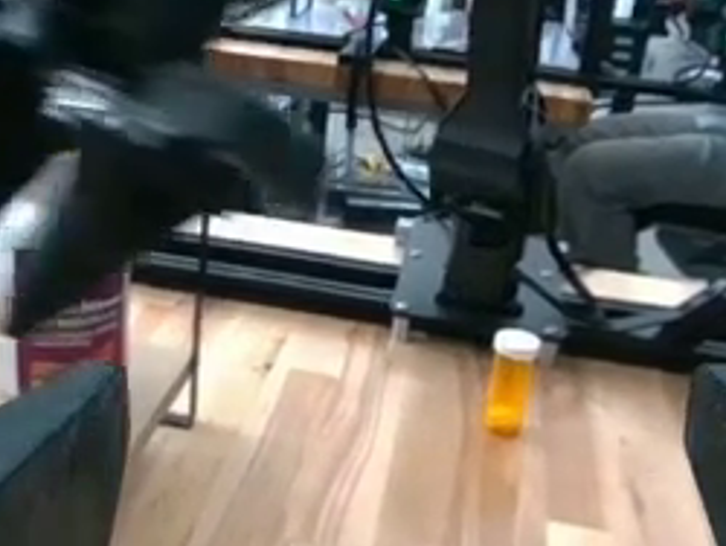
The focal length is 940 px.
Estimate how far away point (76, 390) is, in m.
0.094
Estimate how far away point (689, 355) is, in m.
0.663
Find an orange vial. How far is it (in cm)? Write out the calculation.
Pixel: (515, 344)
Opposite edges: (504, 435), (520, 329)
Size in pixels = √((520 - 504)² + (435 - 329)²) = 107 px
Physical size ≈ 6.6 cm
Depth = focal length · physical size / size in pixels = 940 · 6.6 / 107 = 58.0 cm
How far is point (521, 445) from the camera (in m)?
0.560
